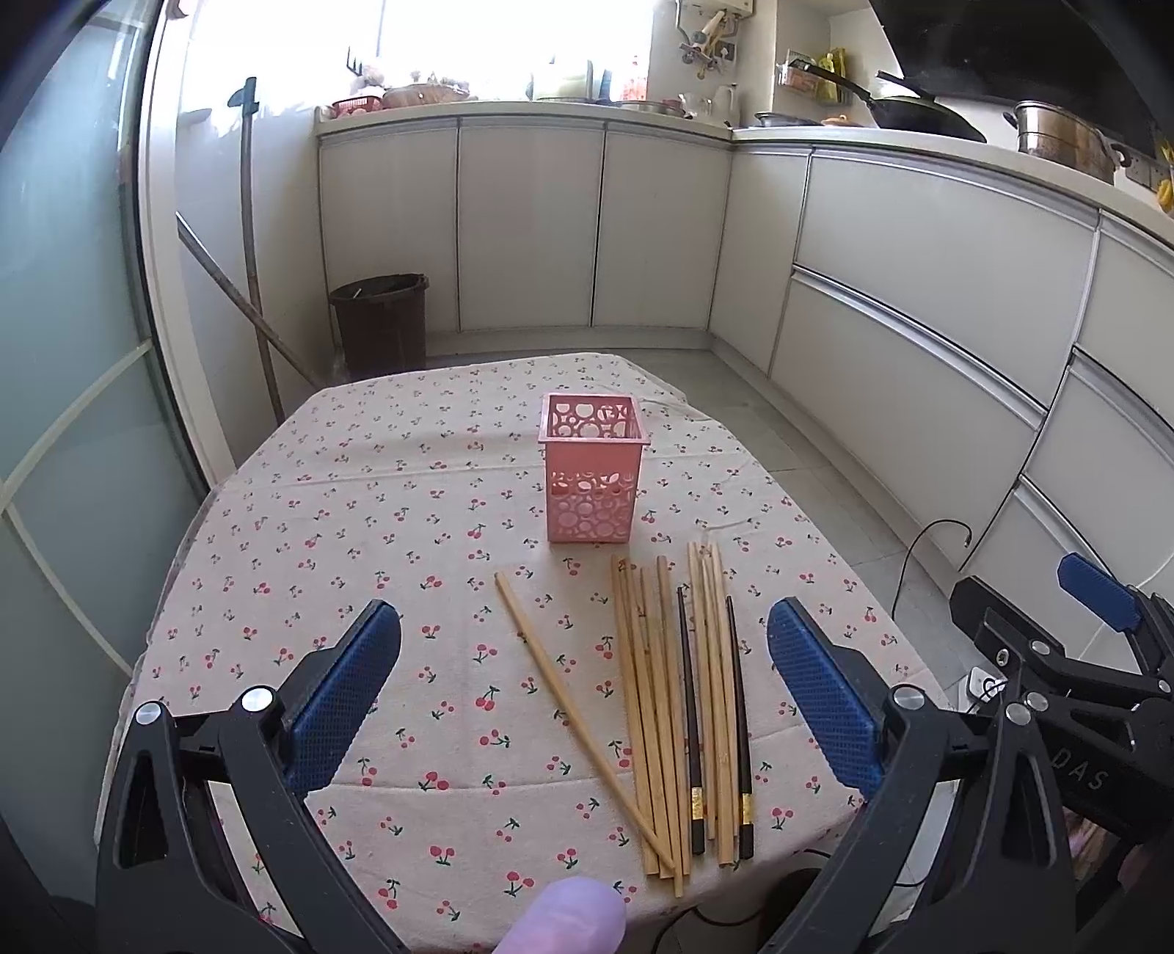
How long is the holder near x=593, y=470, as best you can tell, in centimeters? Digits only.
12.3

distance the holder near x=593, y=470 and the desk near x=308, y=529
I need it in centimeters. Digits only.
26.5

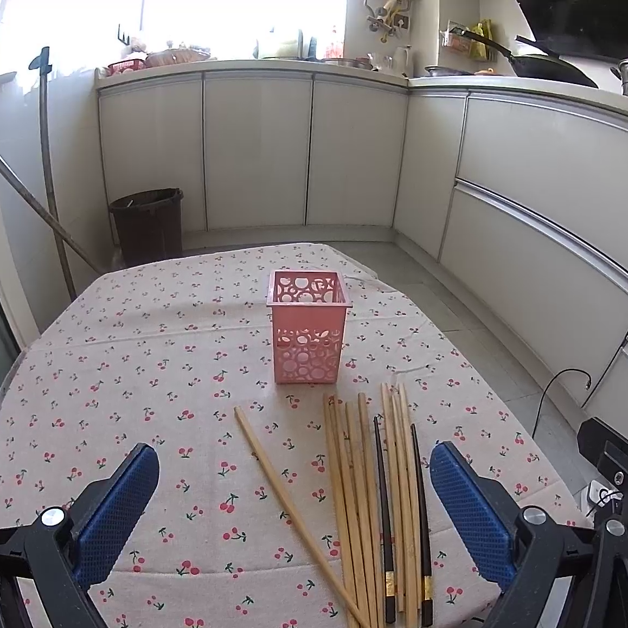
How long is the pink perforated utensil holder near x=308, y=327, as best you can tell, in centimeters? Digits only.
12.3

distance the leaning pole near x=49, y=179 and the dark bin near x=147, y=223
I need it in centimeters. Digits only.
42.4

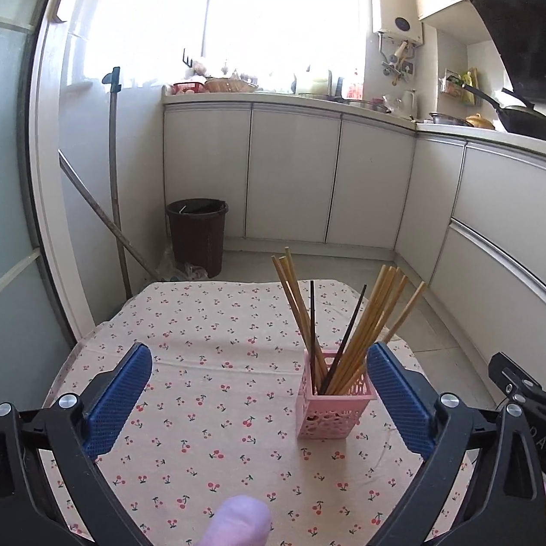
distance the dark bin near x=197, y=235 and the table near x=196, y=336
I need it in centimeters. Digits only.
61.9

